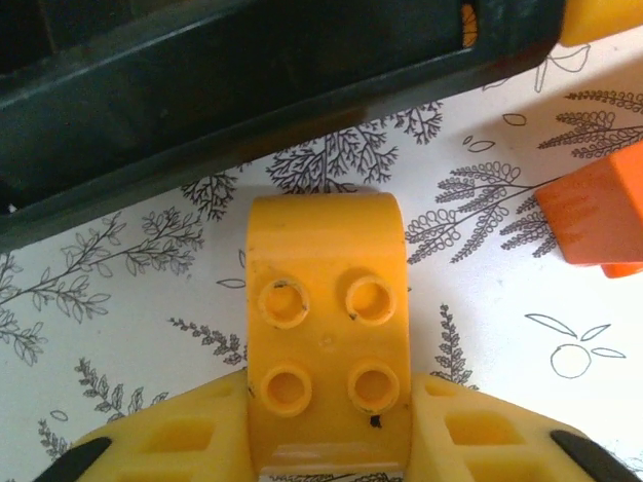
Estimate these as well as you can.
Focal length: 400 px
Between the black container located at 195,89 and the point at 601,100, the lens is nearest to the black container located at 195,89.
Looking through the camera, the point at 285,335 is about 8 cm away.
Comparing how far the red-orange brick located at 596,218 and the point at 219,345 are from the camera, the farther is the point at 219,345.
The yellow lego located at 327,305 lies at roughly 8 cm from the camera.
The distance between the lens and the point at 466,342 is 9 cm.
